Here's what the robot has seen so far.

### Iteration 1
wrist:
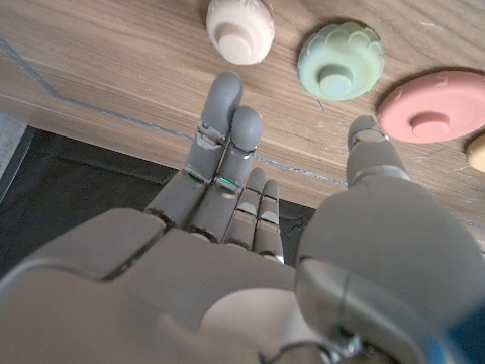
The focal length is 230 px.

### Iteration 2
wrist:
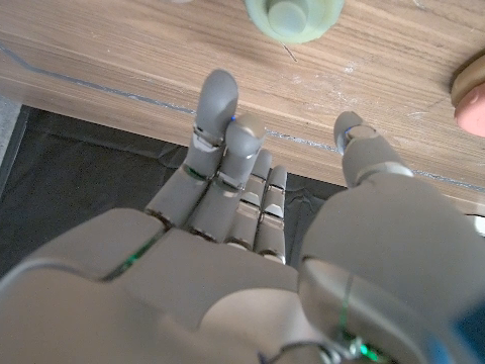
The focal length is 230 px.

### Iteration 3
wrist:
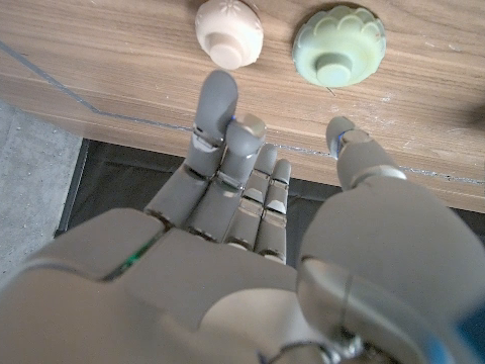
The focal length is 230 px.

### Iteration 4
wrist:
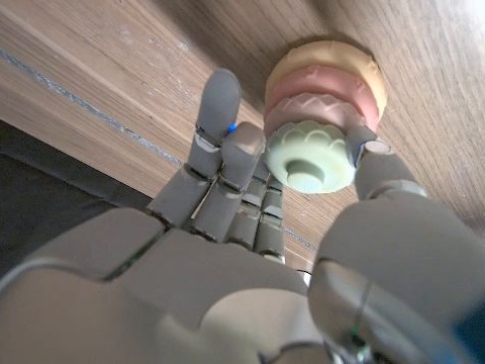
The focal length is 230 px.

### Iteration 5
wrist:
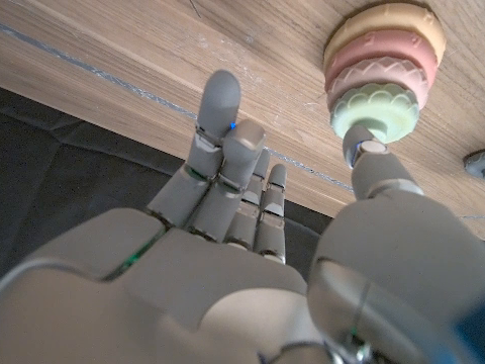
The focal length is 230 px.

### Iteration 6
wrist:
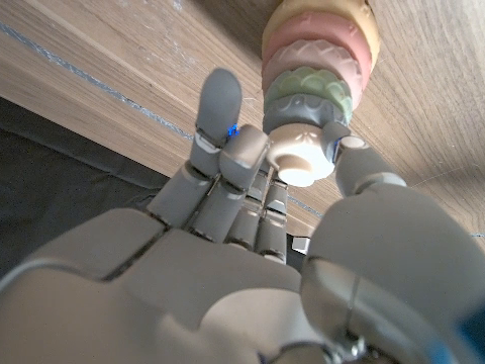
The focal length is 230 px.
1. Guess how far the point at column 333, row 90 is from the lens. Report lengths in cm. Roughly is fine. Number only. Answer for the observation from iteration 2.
24
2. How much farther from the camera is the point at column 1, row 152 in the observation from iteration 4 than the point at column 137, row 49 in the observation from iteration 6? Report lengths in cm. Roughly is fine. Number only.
19
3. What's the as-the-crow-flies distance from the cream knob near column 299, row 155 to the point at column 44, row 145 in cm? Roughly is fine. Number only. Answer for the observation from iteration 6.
56
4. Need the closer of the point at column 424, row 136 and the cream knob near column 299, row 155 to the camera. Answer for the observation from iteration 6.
cream knob near column 299, row 155
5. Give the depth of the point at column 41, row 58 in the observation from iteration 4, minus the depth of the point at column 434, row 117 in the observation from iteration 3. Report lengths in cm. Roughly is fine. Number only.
3
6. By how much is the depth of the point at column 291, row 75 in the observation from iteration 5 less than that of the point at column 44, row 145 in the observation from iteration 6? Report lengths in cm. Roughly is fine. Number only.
23
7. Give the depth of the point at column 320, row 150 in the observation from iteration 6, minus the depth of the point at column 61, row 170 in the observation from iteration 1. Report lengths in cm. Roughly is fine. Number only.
-49
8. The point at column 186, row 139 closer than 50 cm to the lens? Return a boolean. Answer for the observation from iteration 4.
true
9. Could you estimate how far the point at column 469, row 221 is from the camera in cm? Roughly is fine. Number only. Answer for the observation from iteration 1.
45
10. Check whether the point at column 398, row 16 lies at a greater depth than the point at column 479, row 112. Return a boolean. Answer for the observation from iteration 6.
false
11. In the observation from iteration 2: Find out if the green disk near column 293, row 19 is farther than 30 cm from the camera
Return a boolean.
false
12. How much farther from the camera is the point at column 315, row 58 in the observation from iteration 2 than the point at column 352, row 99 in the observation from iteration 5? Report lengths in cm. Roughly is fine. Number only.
4
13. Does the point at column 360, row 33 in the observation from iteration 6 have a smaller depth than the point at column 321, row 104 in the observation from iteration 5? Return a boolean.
true
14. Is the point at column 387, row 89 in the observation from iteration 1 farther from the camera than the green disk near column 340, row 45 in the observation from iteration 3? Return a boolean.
true
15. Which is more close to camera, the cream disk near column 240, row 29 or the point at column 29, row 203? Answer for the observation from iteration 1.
cream disk near column 240, row 29
